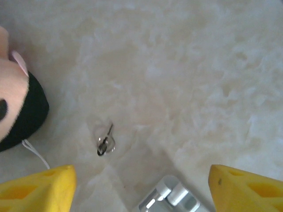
What distance along the pointing axis separates the jaws from the small key located at x=105, y=141 (centimetres)? No need to be exact.
10 centimetres
Where is the small key located at x=105, y=141 left-right relative to the gripper fingers, and how far (centimetres)? No need to be exact.
left 4 centimetres
